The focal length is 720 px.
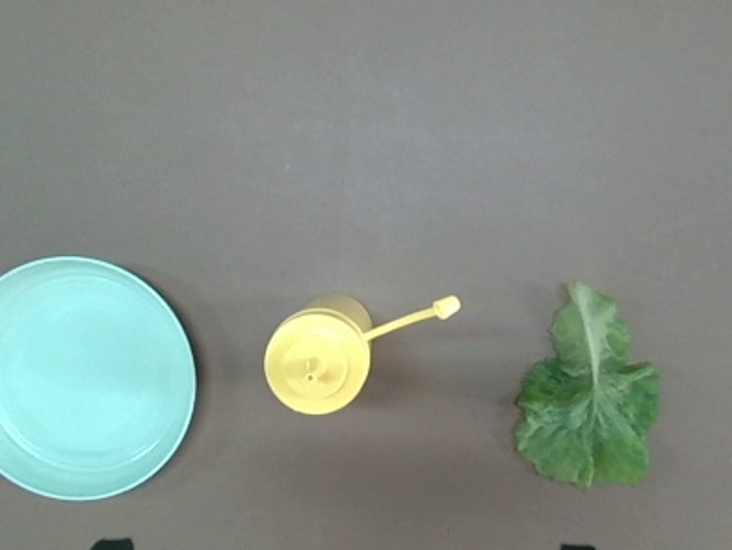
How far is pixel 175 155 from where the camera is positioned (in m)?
0.60

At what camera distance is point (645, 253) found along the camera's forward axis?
22.69 inches

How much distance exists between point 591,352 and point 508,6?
0.28 metres

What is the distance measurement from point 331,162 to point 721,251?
326mm

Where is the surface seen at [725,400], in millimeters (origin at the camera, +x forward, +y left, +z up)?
(578, -299, -104)

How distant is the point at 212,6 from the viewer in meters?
0.59

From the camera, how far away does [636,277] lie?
1.896 feet

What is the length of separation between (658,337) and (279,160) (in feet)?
1.12

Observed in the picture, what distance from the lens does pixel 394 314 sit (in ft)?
1.94

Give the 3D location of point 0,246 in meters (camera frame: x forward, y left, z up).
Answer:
(0.609, 0.302, 0.024)

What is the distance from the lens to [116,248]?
60.3 centimetres

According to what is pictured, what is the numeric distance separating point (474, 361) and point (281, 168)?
8.79 inches

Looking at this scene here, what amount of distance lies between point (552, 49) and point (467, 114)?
0.09 metres

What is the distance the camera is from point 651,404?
0.57 meters

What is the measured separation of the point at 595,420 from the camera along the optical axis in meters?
0.57

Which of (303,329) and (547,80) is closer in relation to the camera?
(303,329)

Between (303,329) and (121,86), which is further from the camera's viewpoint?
(121,86)

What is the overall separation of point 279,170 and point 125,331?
183mm

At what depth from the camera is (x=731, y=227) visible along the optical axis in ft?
1.87

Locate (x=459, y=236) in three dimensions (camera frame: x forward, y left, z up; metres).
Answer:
(0.585, -0.077, 0.031)
